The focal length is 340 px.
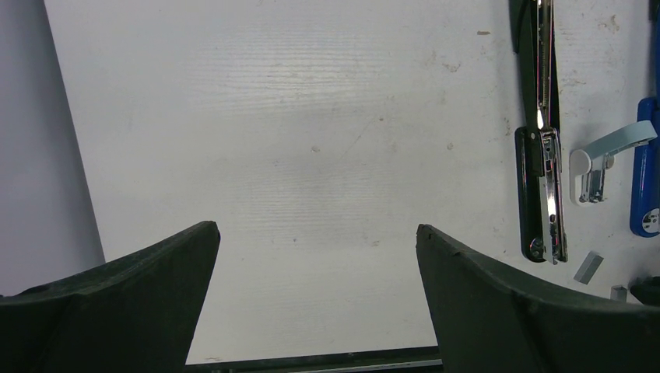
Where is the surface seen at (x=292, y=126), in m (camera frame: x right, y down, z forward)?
(-0.035, -0.063, 0.330)

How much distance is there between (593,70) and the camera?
330mm

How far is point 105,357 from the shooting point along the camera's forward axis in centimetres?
7.5

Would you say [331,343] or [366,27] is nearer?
[366,27]

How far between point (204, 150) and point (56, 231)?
0.578 feet

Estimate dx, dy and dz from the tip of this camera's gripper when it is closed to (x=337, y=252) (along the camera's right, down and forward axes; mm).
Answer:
(15, 50, 216)

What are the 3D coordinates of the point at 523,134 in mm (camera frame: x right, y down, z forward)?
(195, -56, 334)

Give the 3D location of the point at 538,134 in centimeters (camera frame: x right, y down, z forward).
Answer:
(20.0, -5.4, 31.6)

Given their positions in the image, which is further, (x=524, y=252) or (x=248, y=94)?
(x=524, y=252)

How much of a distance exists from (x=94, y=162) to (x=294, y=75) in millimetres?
215

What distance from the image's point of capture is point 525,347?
0.066 metres

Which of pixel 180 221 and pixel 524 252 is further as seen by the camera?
pixel 524 252

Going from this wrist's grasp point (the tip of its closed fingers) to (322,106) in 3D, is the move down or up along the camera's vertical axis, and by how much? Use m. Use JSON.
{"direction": "up", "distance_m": 0.099}

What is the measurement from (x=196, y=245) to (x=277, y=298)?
0.891 feet

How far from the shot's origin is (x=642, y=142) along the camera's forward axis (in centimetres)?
28.4

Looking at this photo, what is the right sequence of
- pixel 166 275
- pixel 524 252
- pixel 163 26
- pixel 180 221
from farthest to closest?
1. pixel 524 252
2. pixel 180 221
3. pixel 163 26
4. pixel 166 275

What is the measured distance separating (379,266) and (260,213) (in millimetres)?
142

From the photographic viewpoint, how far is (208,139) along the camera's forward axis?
1.079 feet

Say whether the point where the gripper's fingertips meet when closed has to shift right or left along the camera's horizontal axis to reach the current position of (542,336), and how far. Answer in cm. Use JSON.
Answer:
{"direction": "right", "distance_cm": 4.4}

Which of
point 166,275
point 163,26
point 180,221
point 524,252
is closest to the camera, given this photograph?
point 166,275

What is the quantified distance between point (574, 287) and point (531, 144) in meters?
0.194

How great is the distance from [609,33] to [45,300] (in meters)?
0.450

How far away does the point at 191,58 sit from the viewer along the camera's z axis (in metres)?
0.309

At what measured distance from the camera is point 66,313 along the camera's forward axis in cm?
6.3

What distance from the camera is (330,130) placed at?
33.2cm

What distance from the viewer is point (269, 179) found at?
1.121ft

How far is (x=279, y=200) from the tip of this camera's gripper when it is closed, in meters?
0.204
